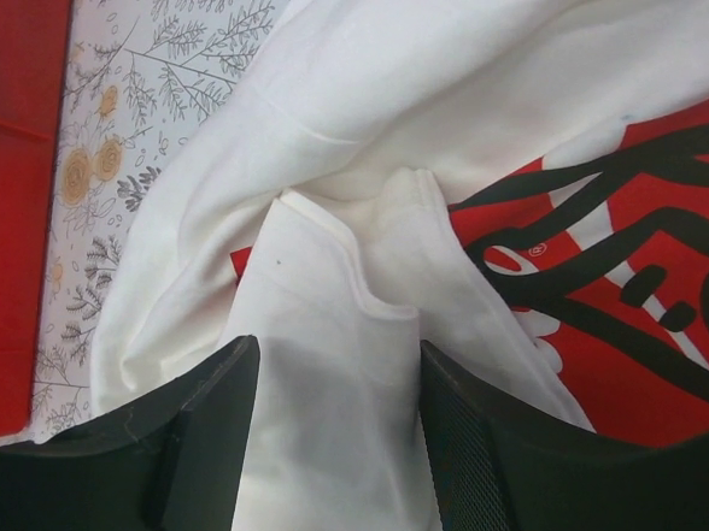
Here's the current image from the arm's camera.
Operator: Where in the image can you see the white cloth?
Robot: (334, 276)
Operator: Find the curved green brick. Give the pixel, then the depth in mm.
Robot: Not found.
